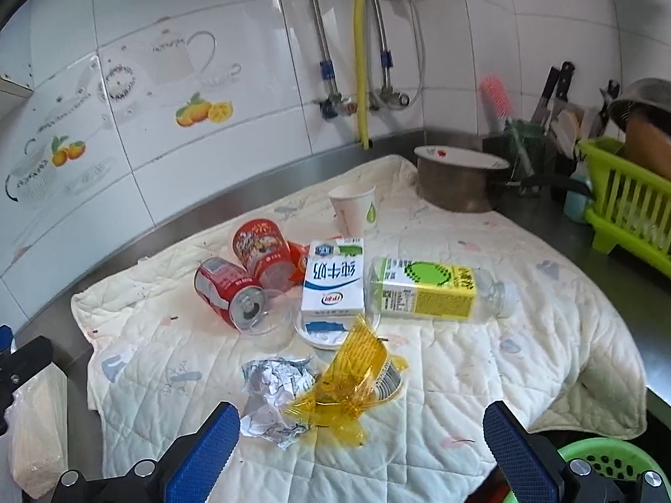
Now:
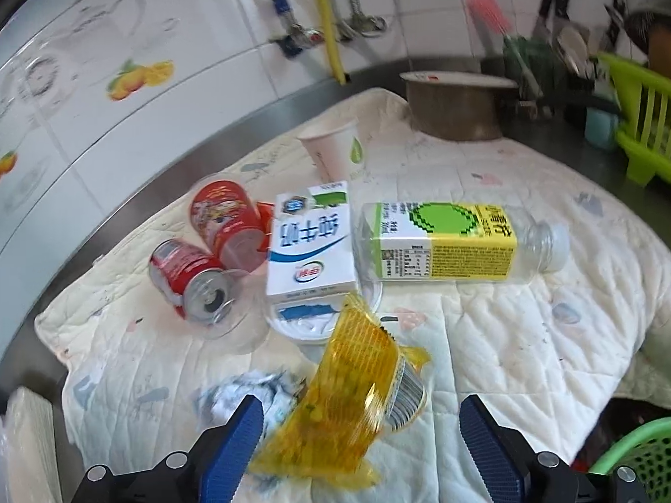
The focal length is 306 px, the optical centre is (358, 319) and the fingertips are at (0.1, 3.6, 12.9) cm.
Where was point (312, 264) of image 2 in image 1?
[335, 294]
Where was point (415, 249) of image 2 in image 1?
[405, 292]
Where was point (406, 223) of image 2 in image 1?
[401, 274]
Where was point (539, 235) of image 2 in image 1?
[495, 291]
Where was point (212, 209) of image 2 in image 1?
[256, 240]
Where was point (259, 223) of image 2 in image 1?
[290, 258]
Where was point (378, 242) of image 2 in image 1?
[381, 285]
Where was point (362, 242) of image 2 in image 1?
[370, 284]
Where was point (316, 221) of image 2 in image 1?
[340, 264]
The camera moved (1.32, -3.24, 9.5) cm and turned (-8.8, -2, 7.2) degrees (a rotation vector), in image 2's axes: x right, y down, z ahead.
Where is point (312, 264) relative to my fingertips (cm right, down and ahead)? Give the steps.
In image 1: (335, 294)
Lens distortion: small
Without the rotation = (335, 294) rotated by (8.8, 2, -7.2) degrees = (339, 248)
Parallax in x = 339 - 312 = 27 px
Pixels from centre = 339 - 358 = -19 px
Depth = (focal length × move right - pixels from centre × move ahead) / parallax = (306 × 1.32 - (-19) × 9.5) / 27 = (403.92 - (-180.5)) / 27 = 584.42 / 27 = 21.6 cm
Right of the camera = (x - centre x) × depth / focal length = (312 - 358) × 21.6 / 306 = -3.2 cm
Down from the camera = (y - centre y) × depth / focal length = (264 - 319) × 21.6 / 306 = -3.9 cm
From the fingertips = (right, down, depth) - fingertips = (-3.2, -3.9, 21.6) - (0.1, 3.6, 12.9) = (-3.3, -7.5, 8.7) cm
If I closed now, would that point be between the fingertips? no
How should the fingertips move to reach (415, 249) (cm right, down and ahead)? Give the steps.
In image 1: (405, 292)
Lens distortion: too large to triangulate
Depth by eye ≈ 20.0 cm
Right of the camera = (x - centre x) × depth / focal length = (415 - 358) × 20.0 / 306 = 3.7 cm
Down from the camera = (y - centre y) × depth / focal length = (249 - 319) × 20.0 / 306 = -4.6 cm
From the fingertips = (right, down, depth) - fingertips = (3.7, -4.6, 20.0) - (0.1, 3.6, 12.9) = (3.6, -8.2, 7.1) cm
If I closed now, would that point be between the fingertips? no
